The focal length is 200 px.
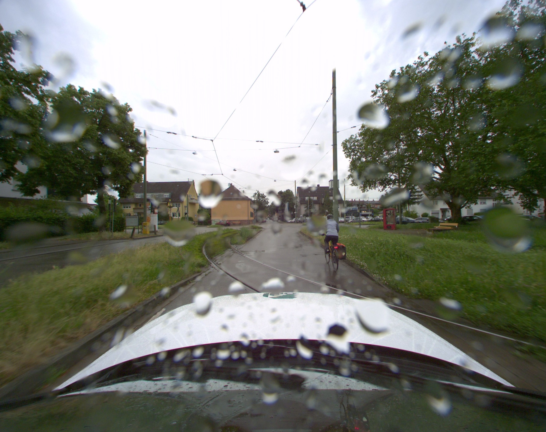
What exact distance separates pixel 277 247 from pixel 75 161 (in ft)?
48.4

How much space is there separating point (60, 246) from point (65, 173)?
4656mm

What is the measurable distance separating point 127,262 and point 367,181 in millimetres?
24376

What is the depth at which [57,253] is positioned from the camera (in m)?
10.0

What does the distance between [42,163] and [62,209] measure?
12.8 meters

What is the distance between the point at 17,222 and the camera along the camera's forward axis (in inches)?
610

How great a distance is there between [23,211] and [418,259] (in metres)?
27.5

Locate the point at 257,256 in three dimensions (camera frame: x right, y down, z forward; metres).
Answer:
(-0.79, 1.66, 8.24)

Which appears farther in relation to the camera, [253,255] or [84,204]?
[84,204]

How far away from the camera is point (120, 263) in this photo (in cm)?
513

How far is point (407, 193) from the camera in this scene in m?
57.0

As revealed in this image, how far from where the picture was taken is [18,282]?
12.1ft

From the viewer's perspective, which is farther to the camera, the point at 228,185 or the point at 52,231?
the point at 228,185

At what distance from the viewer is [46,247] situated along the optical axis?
469 inches

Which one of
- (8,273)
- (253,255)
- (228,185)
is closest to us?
(8,273)

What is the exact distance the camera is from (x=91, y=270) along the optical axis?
4.26 meters

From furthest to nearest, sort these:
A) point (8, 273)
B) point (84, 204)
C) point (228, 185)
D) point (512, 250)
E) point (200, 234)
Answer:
point (228, 185)
point (84, 204)
point (200, 234)
point (512, 250)
point (8, 273)

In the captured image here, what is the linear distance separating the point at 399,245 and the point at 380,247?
2.91 feet

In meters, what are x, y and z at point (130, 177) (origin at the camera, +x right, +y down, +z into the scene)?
(-12.02, -3.04, 16.79)

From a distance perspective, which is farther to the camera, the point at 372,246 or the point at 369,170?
the point at 369,170

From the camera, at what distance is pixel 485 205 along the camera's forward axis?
58874mm

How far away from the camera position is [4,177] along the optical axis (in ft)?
34.8

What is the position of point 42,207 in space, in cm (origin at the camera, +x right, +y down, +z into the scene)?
(-2177, -68, 1900)
